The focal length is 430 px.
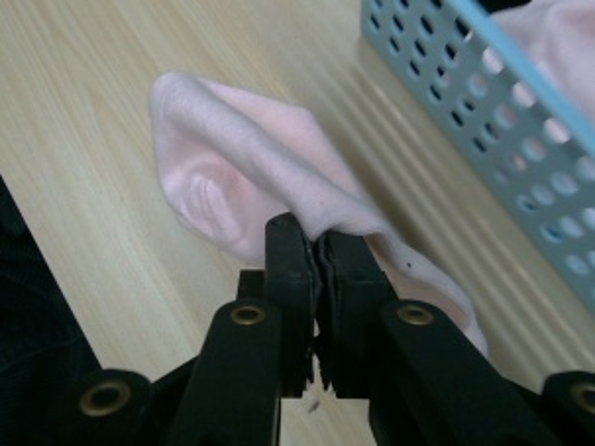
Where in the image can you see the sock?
(238, 171)

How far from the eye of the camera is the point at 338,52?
221mm

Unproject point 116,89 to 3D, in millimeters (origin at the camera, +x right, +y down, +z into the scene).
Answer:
(-99, -73, 227)

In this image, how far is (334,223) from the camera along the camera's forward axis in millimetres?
101

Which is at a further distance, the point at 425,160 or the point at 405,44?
the point at 425,160

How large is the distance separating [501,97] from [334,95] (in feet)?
0.292

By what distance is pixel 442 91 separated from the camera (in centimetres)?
18.2

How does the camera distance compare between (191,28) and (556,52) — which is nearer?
(556,52)

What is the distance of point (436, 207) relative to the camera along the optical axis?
201mm

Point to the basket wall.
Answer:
[523, 134]

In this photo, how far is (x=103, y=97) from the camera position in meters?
0.227

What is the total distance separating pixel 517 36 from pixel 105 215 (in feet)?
0.669

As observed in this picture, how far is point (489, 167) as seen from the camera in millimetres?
187

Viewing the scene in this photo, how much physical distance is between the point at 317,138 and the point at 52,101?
17.2cm

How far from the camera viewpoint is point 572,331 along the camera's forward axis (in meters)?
0.186

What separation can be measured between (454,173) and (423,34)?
67 millimetres

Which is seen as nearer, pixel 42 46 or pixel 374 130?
pixel 374 130

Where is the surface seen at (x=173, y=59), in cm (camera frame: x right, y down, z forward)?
(-6.8, -8.9, 22.8)

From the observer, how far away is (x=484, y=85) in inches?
5.93
